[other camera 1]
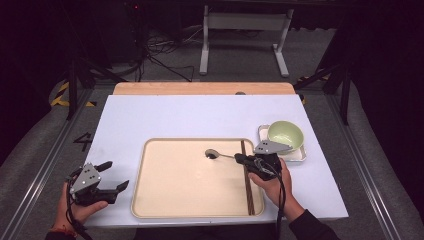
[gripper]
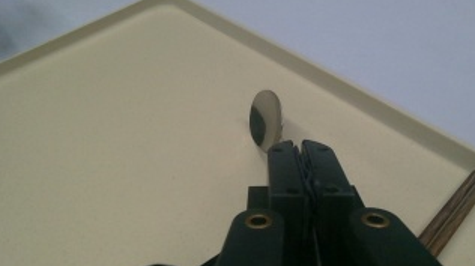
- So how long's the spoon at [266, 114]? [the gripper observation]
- Around 3.7 cm
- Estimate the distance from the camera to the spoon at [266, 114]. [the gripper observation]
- Around 19.1 cm
